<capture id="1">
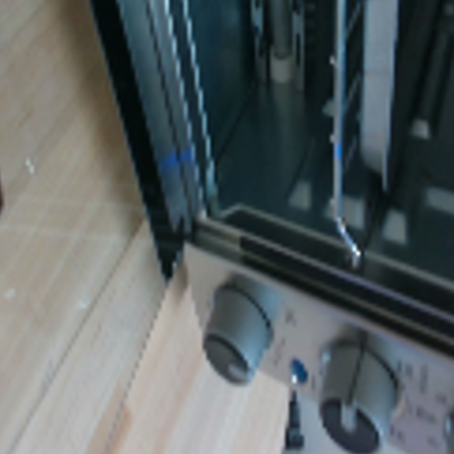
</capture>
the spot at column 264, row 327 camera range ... 238 mm
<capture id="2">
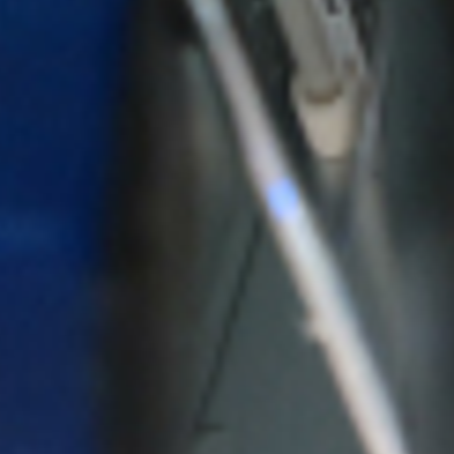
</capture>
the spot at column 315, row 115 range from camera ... 200 mm
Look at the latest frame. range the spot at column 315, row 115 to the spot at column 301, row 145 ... 10 mm
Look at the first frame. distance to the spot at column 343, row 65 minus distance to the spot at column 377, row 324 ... -41 mm
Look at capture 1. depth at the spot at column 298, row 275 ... 219 mm
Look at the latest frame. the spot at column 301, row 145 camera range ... 208 mm
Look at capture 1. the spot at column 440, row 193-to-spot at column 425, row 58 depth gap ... 49 mm
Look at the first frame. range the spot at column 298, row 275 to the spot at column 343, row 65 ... 82 mm
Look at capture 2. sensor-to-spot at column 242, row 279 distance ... 202 mm
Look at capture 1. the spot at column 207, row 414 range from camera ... 380 mm
